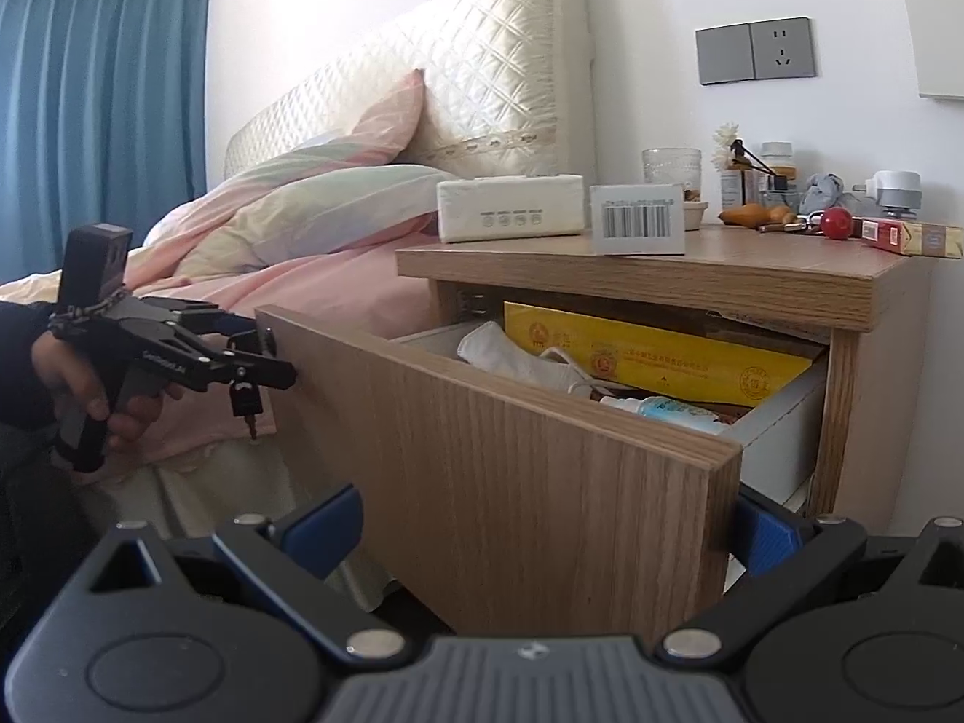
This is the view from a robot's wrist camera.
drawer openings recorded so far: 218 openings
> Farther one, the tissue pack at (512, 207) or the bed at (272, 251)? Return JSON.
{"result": "bed"}
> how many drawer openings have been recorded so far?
218 openings
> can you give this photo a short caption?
a hand-held gripper at the open drawer of a wooden nightstand beside a bed.
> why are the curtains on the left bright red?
they aren't red, the curtains on the left are blue.
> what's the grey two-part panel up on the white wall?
it's a wall plate with a power socket on one half.
